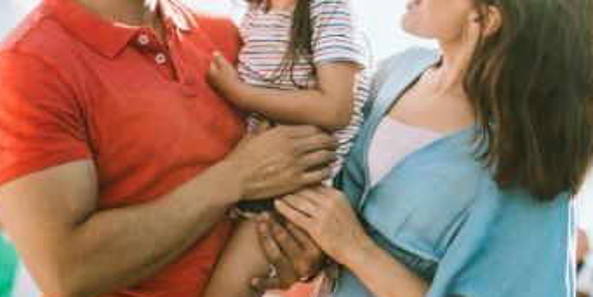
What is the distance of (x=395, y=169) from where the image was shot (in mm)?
2475

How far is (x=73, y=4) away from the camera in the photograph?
246 centimetres

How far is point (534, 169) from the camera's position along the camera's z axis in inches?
91.9

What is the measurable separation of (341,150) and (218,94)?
0.30 m

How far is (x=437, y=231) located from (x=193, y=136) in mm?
470

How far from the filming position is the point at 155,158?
2361mm

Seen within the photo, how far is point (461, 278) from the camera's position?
7.72ft

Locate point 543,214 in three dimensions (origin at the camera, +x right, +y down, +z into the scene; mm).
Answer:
(441, 118, 2399)

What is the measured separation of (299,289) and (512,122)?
13.9 ft

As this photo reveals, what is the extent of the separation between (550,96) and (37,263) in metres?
0.94

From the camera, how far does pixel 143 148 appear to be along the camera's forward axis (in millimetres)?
2349

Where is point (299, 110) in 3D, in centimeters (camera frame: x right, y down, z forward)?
(1, -7, 257)

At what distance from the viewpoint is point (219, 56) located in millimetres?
2576

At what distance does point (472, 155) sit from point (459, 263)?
8.0 inches

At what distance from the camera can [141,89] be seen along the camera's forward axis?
2388mm

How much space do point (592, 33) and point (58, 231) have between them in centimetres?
102

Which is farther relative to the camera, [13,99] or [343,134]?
[343,134]

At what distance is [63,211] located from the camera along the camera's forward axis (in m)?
2.20

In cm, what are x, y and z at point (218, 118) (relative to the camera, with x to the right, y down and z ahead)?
(-15, -6, 251)
